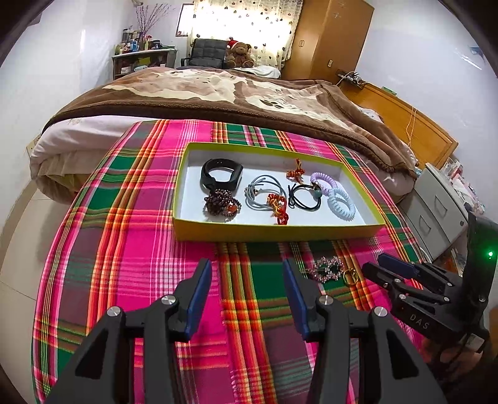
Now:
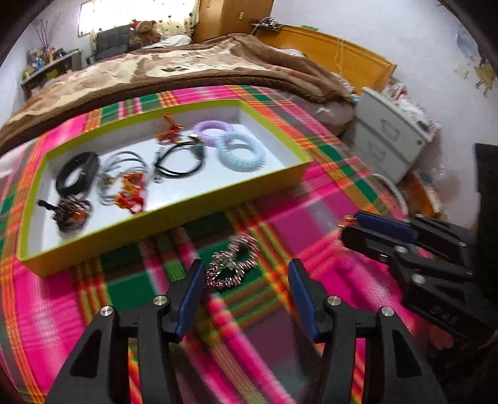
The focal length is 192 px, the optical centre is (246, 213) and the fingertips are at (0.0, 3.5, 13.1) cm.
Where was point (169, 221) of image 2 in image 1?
[300, 236]
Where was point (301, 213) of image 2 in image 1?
[371, 255]
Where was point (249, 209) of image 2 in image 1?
[343, 244]
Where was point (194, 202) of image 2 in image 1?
[316, 230]
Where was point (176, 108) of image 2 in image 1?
[298, 155]
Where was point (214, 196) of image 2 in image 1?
[327, 230]
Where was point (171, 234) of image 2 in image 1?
[299, 244]
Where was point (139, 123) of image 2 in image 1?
[275, 157]
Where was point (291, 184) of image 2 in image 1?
[368, 236]
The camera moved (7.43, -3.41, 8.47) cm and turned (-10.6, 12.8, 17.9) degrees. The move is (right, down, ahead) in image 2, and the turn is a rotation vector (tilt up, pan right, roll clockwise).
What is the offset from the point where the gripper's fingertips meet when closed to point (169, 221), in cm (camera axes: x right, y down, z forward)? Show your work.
In image 1: (300, 236)
Lens distortion: too large to triangulate
Depth ≈ 13.2 cm
Right of the camera ≈ -5.6 cm
Down from the camera ≈ 0.5 cm
Offset = (right, down, depth) - fingertips = (-5.6, 0.5, 13.2) - (0.0, 3.5, 13.1) = (-5.6, -3.0, 0.1) cm
Would the fingertips close on that exact spot? no
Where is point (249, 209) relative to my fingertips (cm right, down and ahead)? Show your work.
In image 1: (343, 244)
Lens distortion: too large to triangulate
Depth ≈ 16.8 cm
Right of the camera = (x - centre x) * depth / focal length = (249 - 246) * 16.8 / 192 = 0.3 cm
Down from the camera = (y - centre y) * depth / focal length = (209 - 213) * 16.8 / 192 = -0.4 cm
Offset = (right, down, depth) - fingertips = (0.3, -0.4, 16.8) - (0.0, 3.5, 13.1) = (0.3, -3.9, 3.7) cm
Would the fingertips close on that exact spot? no
